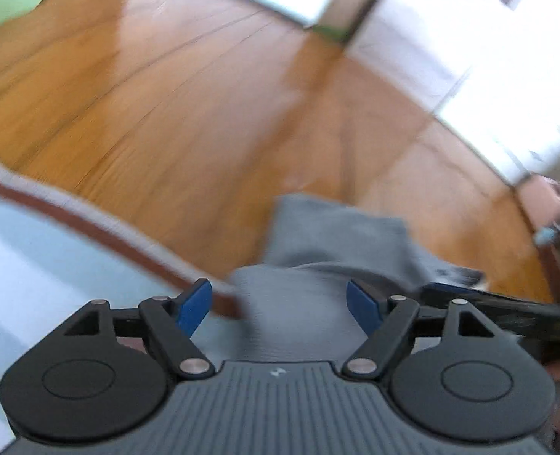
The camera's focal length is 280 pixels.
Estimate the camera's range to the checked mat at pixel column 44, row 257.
Approximately 6.1 inches.
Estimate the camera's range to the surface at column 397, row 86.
Approximately 36.3 inches.
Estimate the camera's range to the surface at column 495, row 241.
Approximately 22.9 inches.
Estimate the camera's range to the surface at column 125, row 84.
Approximately 11.5 inches.
